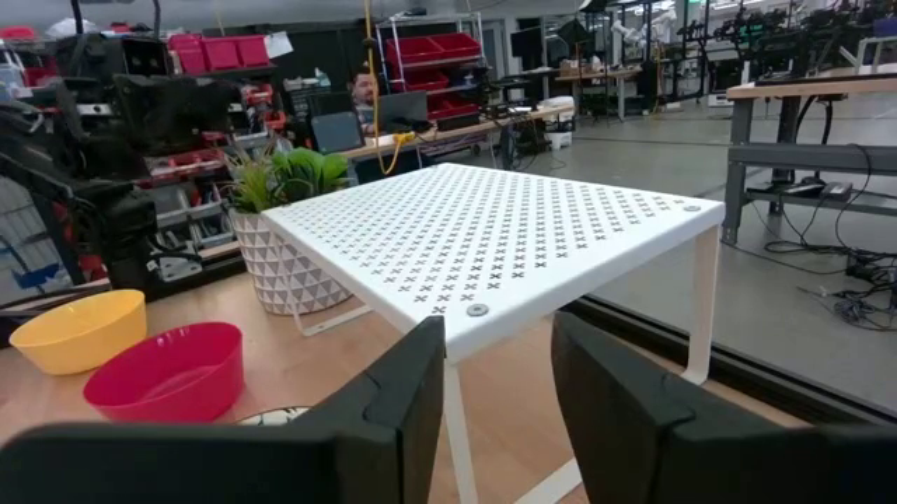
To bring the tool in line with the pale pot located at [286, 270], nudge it left.
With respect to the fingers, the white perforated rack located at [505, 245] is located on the right.
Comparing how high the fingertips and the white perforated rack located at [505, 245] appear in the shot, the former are lower.
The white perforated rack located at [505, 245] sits 26.1 centimeters from the camera.
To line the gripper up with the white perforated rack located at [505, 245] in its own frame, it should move 2.0 centimeters to the right and 3.1 centimeters down.
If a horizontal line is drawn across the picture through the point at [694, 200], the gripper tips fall below it.
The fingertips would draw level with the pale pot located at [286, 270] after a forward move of 36.1 centimeters.
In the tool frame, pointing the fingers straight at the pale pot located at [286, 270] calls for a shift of 19.0 centimeters to the left and 13.4 centimeters down.
